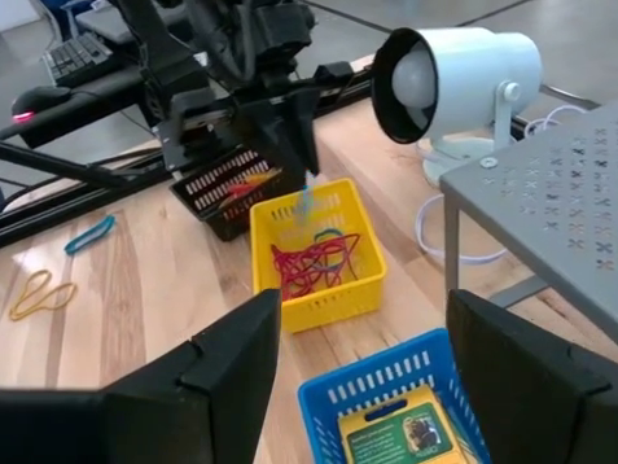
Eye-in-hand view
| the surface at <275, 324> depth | 3.7 in |
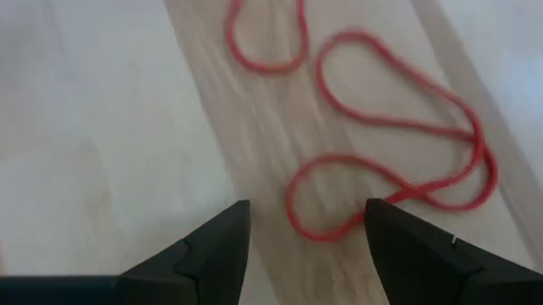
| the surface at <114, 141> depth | 4.7 in |
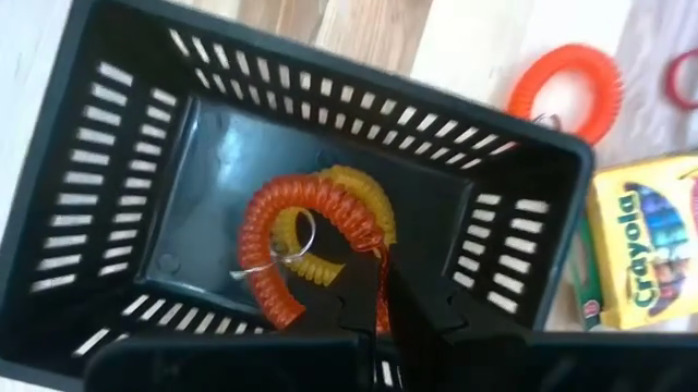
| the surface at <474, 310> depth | 2.6 in |
